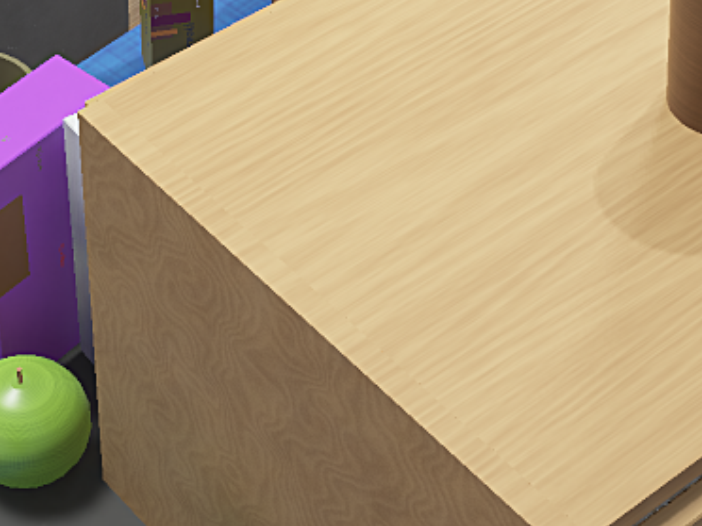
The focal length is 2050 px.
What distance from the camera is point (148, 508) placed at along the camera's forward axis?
1.020m

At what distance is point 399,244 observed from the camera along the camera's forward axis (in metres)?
0.819

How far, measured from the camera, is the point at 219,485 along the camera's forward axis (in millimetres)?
934

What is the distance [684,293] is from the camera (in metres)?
0.808

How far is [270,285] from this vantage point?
800 mm

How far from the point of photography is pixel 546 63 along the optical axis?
2.941 feet

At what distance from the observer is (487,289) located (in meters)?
0.804
